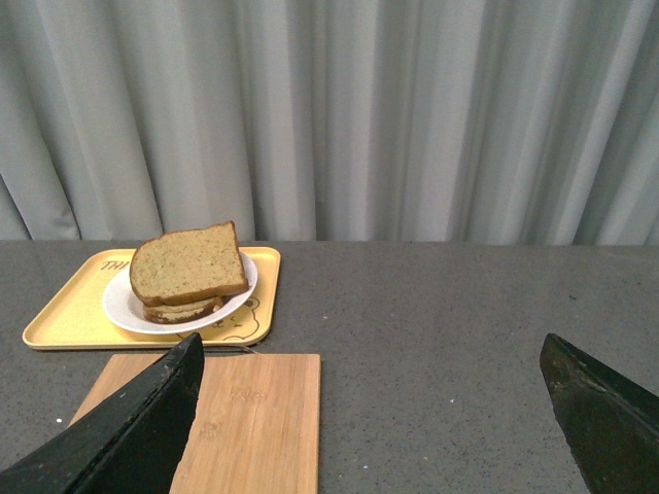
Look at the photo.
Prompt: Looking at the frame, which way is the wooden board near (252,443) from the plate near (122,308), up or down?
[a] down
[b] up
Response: [a]

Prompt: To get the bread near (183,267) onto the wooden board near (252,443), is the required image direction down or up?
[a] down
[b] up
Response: [a]

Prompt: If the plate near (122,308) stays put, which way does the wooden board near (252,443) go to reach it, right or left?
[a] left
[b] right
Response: [a]

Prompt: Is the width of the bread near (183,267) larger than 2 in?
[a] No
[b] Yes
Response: [b]

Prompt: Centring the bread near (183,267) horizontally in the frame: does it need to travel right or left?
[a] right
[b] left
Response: [a]

